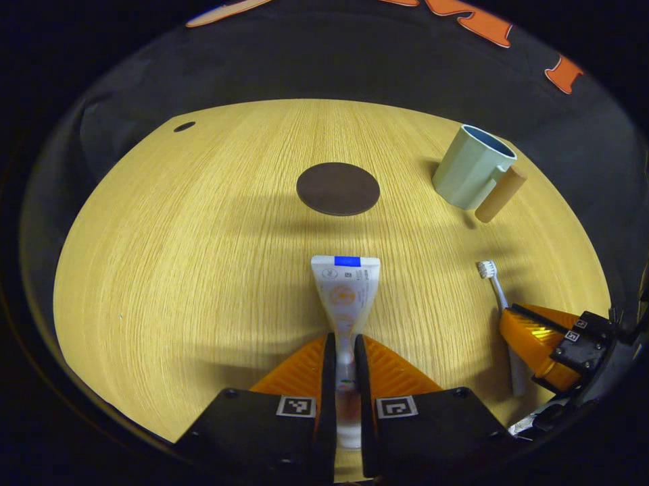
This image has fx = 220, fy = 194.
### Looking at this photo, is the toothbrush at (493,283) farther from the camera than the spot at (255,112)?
No.

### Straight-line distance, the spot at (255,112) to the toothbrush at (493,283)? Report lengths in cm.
53.8

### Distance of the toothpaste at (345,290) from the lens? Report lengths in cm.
14.0

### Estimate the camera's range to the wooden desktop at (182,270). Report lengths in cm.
17.8

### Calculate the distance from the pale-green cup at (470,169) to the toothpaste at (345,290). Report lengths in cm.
20.6

